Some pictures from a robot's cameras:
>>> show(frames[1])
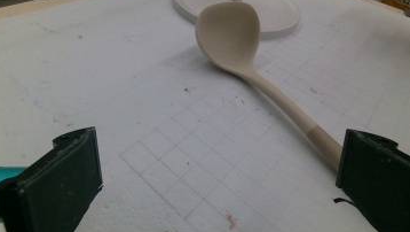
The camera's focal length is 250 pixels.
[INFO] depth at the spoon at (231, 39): 28.9 centimetres
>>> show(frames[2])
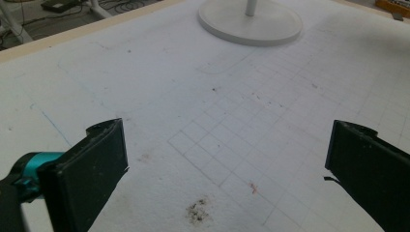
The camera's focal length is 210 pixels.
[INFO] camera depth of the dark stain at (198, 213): 17.6 centimetres
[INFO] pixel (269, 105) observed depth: 26.9 centimetres
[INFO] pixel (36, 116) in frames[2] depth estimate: 23.2 centimetres
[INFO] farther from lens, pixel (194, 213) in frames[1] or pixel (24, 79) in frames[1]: pixel (24, 79) in frames[1]
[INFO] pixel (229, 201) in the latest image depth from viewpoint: 18.4 centimetres
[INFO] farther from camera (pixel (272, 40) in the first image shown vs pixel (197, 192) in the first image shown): pixel (272, 40) in the first image shown
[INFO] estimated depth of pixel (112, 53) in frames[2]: 32.3 centimetres
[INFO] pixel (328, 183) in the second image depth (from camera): 20.1 centimetres
